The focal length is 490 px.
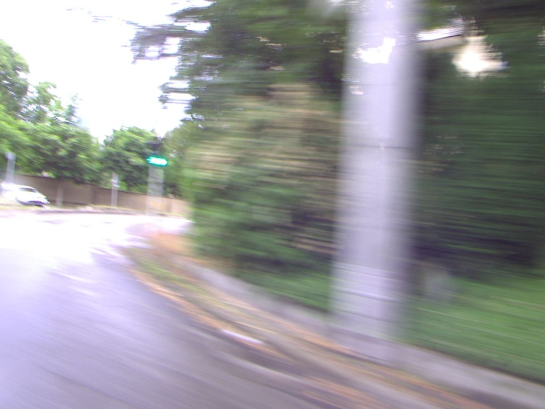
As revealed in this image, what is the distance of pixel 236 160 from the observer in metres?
6.57

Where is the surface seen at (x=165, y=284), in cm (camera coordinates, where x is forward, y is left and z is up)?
(802, 176, -126)

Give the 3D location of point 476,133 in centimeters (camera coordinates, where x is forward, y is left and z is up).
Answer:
(522, -217, 73)

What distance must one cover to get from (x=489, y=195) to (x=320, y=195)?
6.30 ft

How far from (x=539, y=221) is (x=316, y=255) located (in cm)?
236

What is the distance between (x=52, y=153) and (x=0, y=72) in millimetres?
23881

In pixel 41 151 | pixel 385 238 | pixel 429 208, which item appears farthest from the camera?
pixel 41 151

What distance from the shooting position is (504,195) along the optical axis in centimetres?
485

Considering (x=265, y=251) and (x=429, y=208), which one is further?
(x=265, y=251)

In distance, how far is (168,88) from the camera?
365 inches

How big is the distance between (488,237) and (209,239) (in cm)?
547

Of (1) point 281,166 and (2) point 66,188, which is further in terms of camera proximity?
(2) point 66,188

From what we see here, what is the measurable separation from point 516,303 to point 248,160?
137 inches

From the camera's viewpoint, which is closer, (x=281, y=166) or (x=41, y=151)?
(x=281, y=166)

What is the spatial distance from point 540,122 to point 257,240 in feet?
11.2

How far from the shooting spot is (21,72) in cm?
6293

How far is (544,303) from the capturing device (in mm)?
4548

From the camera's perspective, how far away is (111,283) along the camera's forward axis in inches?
318

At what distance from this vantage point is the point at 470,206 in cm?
506

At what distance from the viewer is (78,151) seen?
41858mm

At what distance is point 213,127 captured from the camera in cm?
784

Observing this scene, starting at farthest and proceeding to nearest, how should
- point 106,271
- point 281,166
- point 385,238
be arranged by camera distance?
point 106,271, point 281,166, point 385,238

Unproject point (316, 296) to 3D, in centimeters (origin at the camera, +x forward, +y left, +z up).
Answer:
(568, -51, -103)
